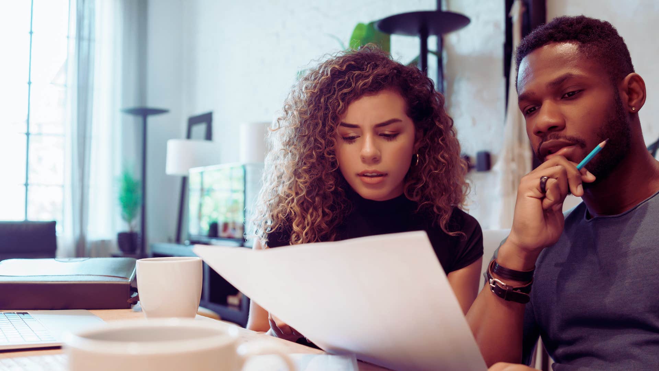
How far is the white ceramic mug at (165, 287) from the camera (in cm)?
74.0
